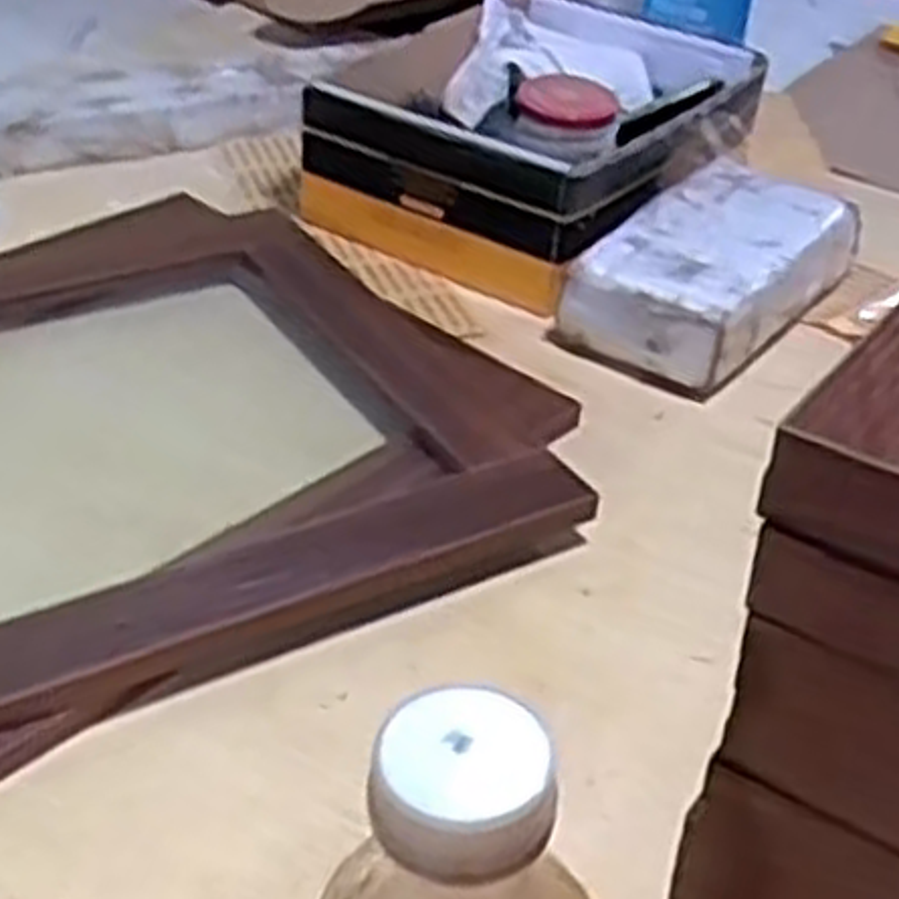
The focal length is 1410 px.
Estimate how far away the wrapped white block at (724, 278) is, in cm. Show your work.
Edge pixels: (607, 361), (805, 185)
True size ≈ 16.8 cm
Apparent size = √((805 - 607)² + (361 - 185)²) = 265 px
Depth = focal length × true size / apparent size = 1410 × 16.8 / 265 = 89.4 cm
